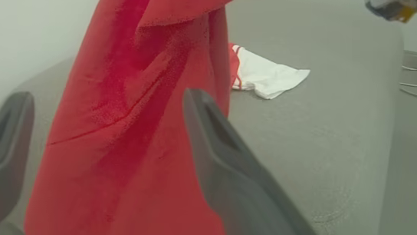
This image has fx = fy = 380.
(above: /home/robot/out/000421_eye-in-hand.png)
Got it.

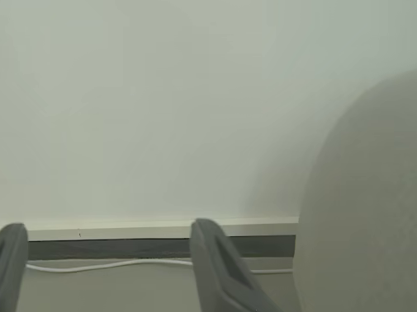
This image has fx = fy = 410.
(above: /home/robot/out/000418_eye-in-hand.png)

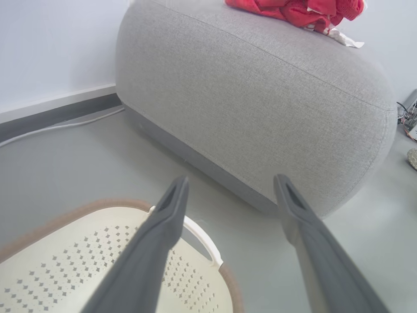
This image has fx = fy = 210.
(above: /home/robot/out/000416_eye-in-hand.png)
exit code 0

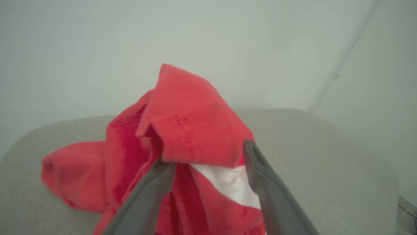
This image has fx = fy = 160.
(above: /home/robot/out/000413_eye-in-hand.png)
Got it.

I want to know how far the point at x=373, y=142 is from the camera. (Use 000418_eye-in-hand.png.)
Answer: ~33.8 centimetres
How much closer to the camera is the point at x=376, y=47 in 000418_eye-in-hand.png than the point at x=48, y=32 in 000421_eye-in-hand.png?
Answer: 25.9 centimetres
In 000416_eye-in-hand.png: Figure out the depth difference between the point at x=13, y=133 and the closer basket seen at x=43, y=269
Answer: ~25.3 centimetres
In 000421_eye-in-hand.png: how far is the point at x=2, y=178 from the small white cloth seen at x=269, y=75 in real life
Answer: ~54.9 centimetres
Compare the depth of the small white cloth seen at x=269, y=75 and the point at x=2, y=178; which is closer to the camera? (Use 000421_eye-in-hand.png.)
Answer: the point at x=2, y=178
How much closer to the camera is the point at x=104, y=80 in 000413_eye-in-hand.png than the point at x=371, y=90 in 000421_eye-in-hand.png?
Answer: 19.2 centimetres
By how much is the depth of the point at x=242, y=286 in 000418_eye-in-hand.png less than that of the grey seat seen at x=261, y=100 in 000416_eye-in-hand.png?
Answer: 22.9 centimetres
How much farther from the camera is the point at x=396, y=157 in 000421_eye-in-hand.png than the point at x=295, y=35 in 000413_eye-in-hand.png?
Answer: 44.5 centimetres
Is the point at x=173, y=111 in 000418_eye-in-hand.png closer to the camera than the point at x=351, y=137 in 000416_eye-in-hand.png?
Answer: no
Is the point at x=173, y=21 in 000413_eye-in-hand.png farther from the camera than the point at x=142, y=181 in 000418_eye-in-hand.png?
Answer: no
